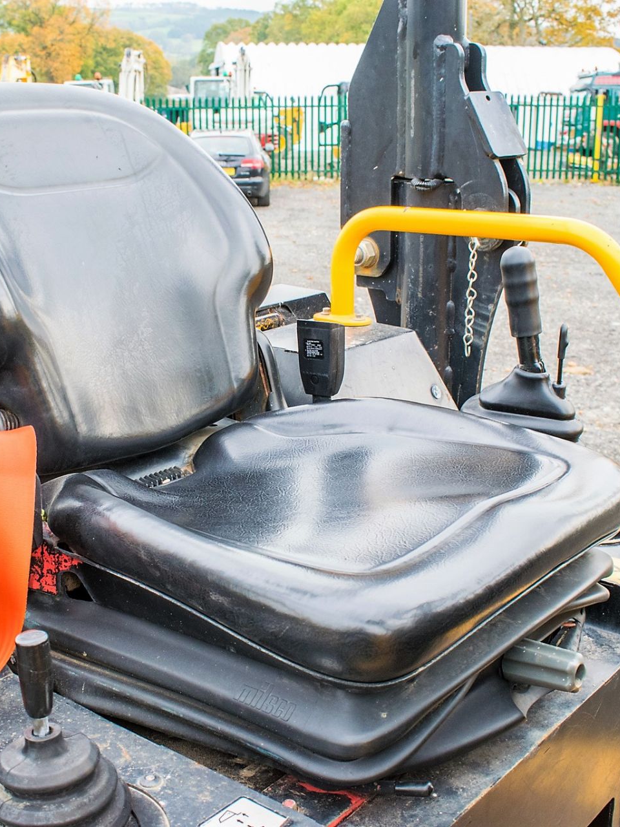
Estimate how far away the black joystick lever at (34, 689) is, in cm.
93.0
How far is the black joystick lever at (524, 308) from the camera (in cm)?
181.6
